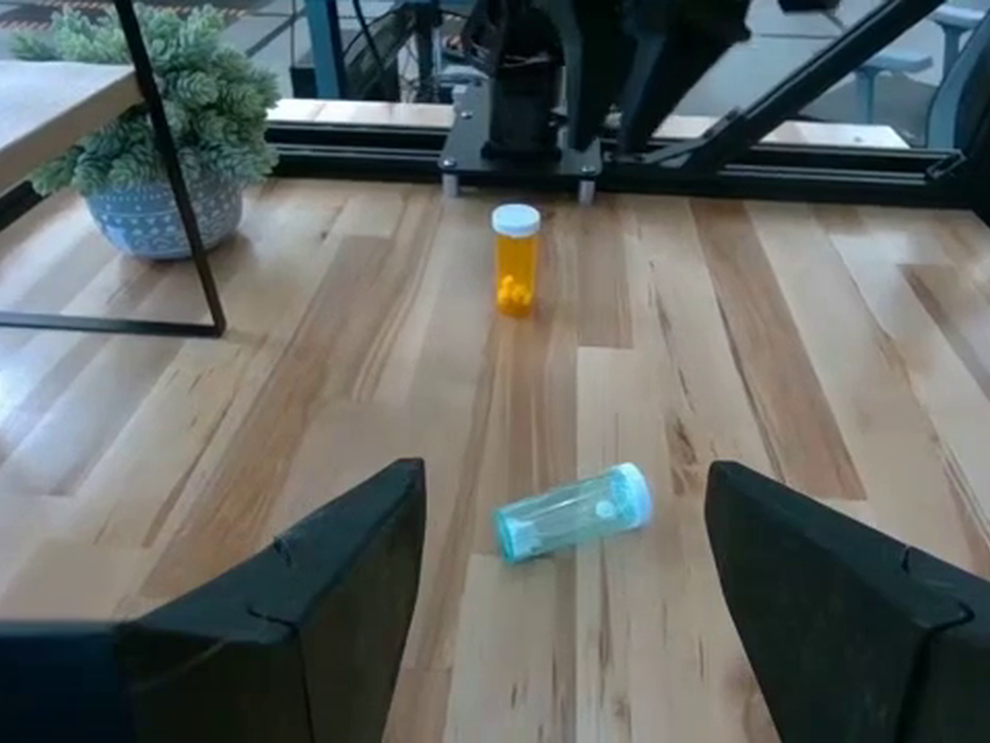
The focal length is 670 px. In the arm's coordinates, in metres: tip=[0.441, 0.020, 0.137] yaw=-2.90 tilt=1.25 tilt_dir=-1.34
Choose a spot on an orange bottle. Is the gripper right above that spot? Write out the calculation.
Orange bottle: at (514, 254)
Spot straight below the gripper: below the image
Error right in the image ≈ -0.012 m
Error up in the image ≈ 0.270 m
Image right, in the arm's axes = (cos(yaw), sin(yaw)) = (cos(-2.90), sin(-2.90)) = (-0.971, -0.239)
Image up, in the arm's axes = (-sin(yaw), cos(yaw)) = (0.239, -0.971)
Move = error right × image right + error up × image up = -0.012 × (-0.971, -0.239) + 0.270 × (0.239, -0.971) = (0.076, -0.259) m
Goal = tip + move = (0.441, 0.020) + (0.076, -0.259) = (0.517, -0.239) m
Length of the move = √(0.076² + (-0.259)²) = 0.270 m
Lined up (within 0.02 m)? 0.270 ≥ 0.02, so no
